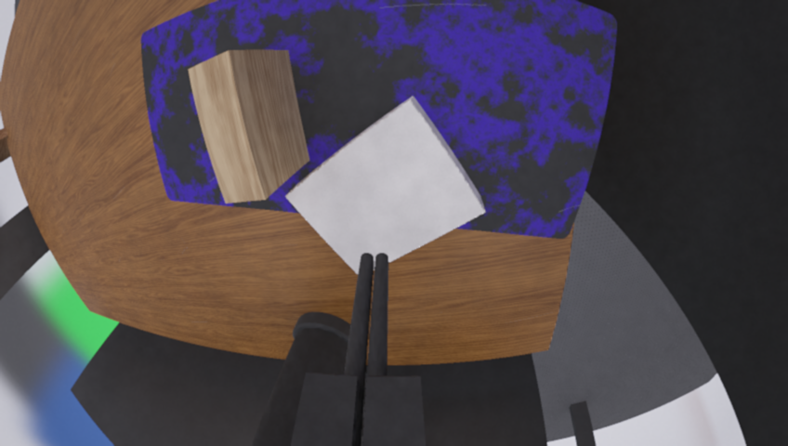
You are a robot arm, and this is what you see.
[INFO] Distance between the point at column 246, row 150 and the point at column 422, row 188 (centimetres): 12.0 cm
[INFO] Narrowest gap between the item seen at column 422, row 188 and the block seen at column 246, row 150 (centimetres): 0.9 cm
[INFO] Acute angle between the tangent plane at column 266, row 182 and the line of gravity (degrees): 1°
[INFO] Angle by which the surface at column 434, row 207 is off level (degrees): 0°
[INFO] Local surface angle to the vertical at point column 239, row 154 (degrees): 90°
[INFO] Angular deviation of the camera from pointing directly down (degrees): 32°
